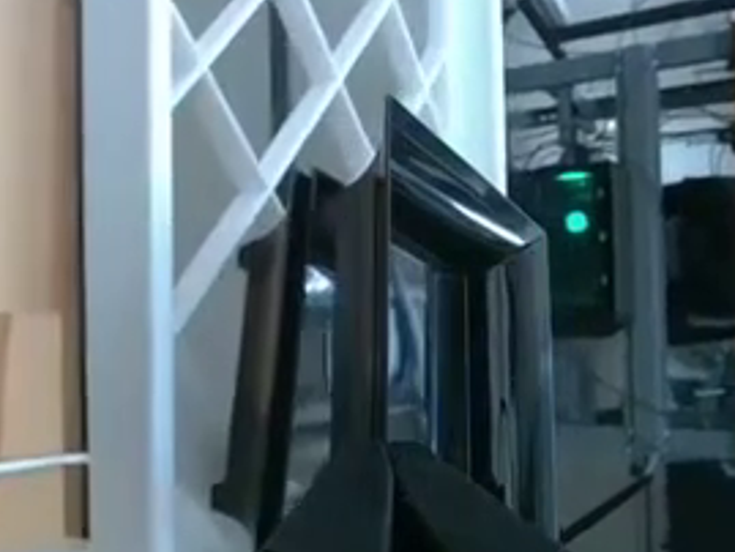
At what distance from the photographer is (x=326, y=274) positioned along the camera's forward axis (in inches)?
5.66

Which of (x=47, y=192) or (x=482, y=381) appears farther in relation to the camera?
(x=47, y=192)

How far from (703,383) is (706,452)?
0.642 ft

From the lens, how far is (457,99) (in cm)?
23.3

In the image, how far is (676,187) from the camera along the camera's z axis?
2672mm

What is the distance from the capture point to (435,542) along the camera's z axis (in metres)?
0.079

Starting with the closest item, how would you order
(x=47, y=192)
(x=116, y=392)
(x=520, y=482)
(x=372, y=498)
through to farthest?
(x=372, y=498) < (x=116, y=392) < (x=520, y=482) < (x=47, y=192)

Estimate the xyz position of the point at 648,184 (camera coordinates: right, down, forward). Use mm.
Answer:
(792, -256, 2610)

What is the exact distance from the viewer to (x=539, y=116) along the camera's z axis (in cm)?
301.5

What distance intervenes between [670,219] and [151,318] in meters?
2.725

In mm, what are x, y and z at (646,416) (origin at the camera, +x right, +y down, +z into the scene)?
(795, 408, 2606)

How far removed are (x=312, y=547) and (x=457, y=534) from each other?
13 mm

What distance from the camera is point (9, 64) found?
28.9 centimetres

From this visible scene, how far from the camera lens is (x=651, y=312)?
256.6 centimetres

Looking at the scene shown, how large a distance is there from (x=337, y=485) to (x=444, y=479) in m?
0.011

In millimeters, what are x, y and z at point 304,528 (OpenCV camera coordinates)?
(-6, 23, 79)

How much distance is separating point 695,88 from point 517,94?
551 millimetres

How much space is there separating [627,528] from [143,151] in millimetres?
3800

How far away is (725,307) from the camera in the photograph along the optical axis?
2640 mm

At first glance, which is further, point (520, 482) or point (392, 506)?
point (520, 482)

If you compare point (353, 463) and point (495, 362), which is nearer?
point (353, 463)

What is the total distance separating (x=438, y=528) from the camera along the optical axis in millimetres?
80

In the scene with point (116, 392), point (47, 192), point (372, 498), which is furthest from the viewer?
point (47, 192)
